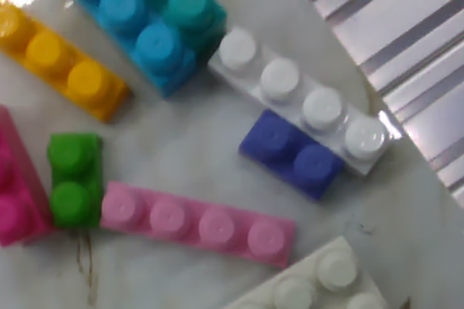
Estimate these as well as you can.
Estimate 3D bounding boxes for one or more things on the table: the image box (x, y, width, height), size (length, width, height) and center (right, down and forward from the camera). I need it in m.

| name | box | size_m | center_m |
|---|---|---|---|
| blue toy brick | [240, 110, 103, 90] | [0.060, 0.032, 0.040] | [0.036, 0.002, 0.389] |
| white studded baseplate | [208, 27, 181, 148] | [0.121, 0.031, 0.040] | [0.042, -0.032, 0.394] |
| light pink toy brick | [101, 182, 194, 85] | [0.120, 0.031, 0.040] | [-0.022, 0.045, 0.383] |
| green toy brick | [47, 134, 57, 94] | [0.059, 0.030, 0.039] | [-0.100, 0.018, 0.384] |

